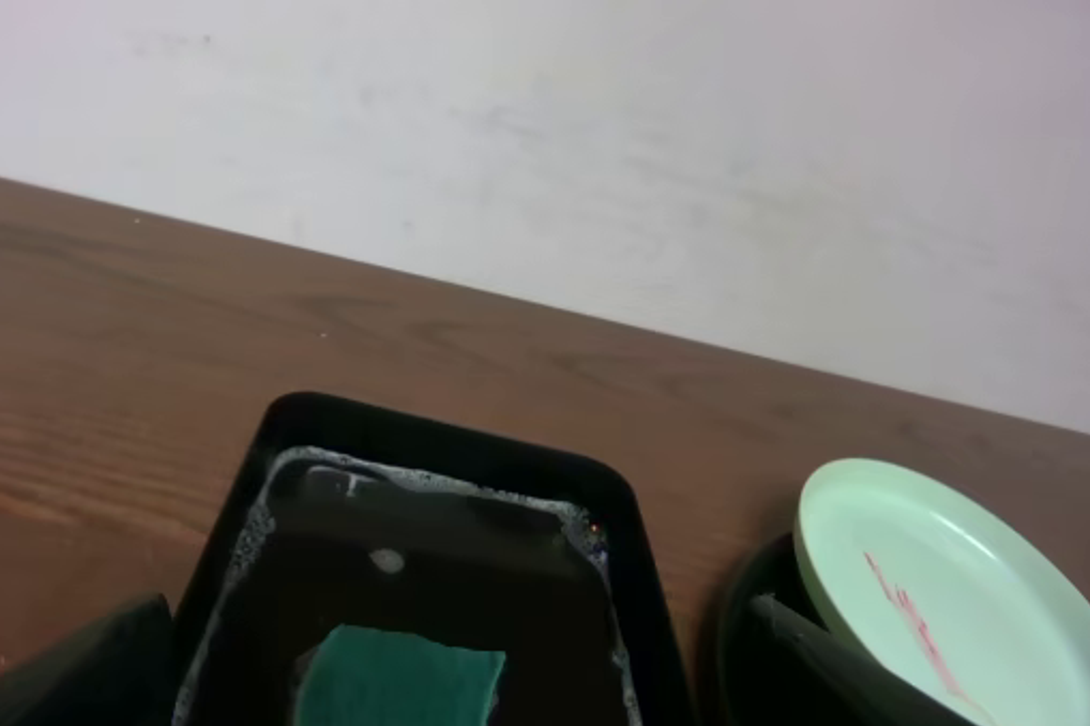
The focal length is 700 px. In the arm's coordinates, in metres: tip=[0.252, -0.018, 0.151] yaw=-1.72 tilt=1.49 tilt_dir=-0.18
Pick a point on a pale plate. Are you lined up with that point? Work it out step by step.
Pale plate: pixel (936, 592)
Spot straight below the gripper: below the image
Gap right in the image: about 0.318 m
Gap up in the image: about 0.206 m
Image right, in the arm's axes = (cos(yaw), sin(yaw)) = (cos(-1.72), sin(-1.72)) = (-0.149, -0.989)
Image up, in the arm's axes = (-sin(yaw), cos(yaw)) = (0.989, -0.149)
Move = gap right * image right + gap up * image up = 0.318 * (-0.149, -0.989) + 0.206 * (0.989, -0.149) = (0.156, -0.345) m
New position = tip + move = (0.252, -0.018) + (0.156, -0.345) = (0.408, -0.363) m
Distance to move = sqrt(0.156^2 + (-0.345)^2) = 0.379 m
Lined up (within 0.02 m)? 0.379 >= 0.02, so no
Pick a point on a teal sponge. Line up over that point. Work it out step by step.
Teal sponge: pixel (395, 692)
Spot straight below the gripper: below the image
Gap right in the image: about 0.021 m
Gap up in the image: about 0.096 m
Image right, in the arm's axes = (cos(yaw), sin(yaw)) = (cos(-1.72), sin(-1.72)) = (-0.149, -0.989)
Image up, in the arm's axes = (-sin(yaw), cos(yaw)) = (0.989, -0.149)
Move = gap right * image right + gap up * image up = 0.021 * (-0.149, -0.989) + 0.096 * (0.989, -0.149) = (0.092, -0.035) m
New position = tip + move = (0.252, -0.018) + (0.092, -0.035) = (0.344, -0.053) m
Distance to move = sqrt(0.092^2 + (-0.035)^2) = 0.098 m
Lined up before moving (within 0.02 m)? 0.098 >= 0.02, so no
